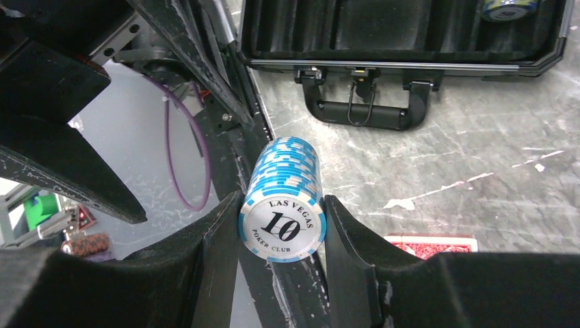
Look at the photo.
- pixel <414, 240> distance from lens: 31.7 centimeters
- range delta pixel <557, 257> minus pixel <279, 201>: -9.6 centimeters
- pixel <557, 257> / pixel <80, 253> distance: 68.3 centimeters
